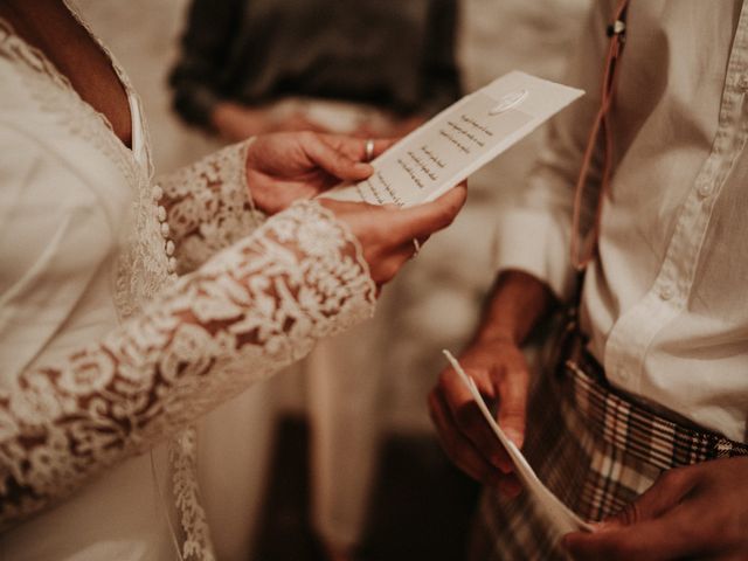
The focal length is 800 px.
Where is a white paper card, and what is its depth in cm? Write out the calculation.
Position in the image: (458, 142)
Opposite edges: (330, 198), (573, 88)
Apparent size = √((573 - 330)² + (198 - 88)²) = 267 px
Actual size ≈ 17.0 cm
Distance from the camera = focal length · actual size / apparent size = 800 · 17.0 / 267 = 50.9 cm
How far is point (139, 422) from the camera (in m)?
0.420
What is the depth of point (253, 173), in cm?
59.2
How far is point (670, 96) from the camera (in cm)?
49.5
